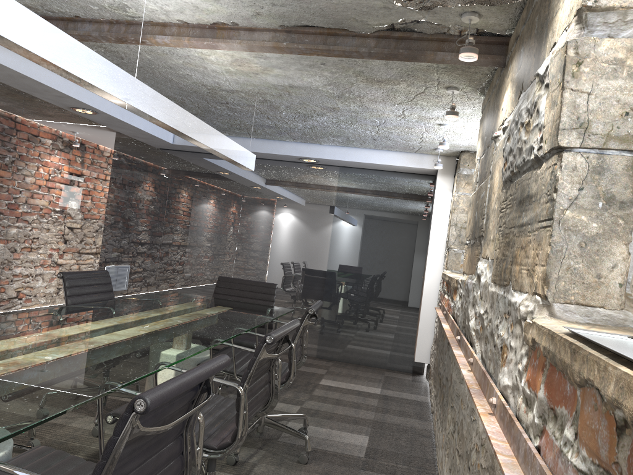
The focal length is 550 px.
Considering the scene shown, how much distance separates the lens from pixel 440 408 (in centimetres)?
341

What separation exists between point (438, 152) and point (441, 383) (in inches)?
83.7

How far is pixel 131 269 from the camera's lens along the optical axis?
612 cm

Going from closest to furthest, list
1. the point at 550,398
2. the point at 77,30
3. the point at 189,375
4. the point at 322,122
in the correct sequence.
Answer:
1. the point at 550,398
2. the point at 189,375
3. the point at 77,30
4. the point at 322,122

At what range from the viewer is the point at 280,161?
587cm

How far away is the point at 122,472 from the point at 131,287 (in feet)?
17.0

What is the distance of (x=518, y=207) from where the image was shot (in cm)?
162

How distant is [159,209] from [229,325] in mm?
3633

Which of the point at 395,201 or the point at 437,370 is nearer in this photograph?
the point at 437,370

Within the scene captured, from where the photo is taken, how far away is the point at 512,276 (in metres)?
1.58

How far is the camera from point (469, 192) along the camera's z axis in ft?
15.8

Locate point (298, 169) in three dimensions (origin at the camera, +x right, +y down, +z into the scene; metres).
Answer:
(-0.19, -0.73, 5.83)

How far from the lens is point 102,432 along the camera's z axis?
163 cm

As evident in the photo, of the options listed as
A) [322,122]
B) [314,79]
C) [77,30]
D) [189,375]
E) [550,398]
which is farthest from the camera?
[322,122]

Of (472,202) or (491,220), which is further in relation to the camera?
(472,202)

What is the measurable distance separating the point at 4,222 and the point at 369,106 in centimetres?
327

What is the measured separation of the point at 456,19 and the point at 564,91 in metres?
1.19

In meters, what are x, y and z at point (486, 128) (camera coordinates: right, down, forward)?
(0.87, -0.56, 2.82)

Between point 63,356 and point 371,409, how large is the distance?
278 centimetres

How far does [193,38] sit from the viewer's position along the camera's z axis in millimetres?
2627

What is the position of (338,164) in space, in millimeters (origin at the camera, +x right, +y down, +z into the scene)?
(226, -748, 5645)

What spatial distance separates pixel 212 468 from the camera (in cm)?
218

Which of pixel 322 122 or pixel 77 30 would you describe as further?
pixel 322 122
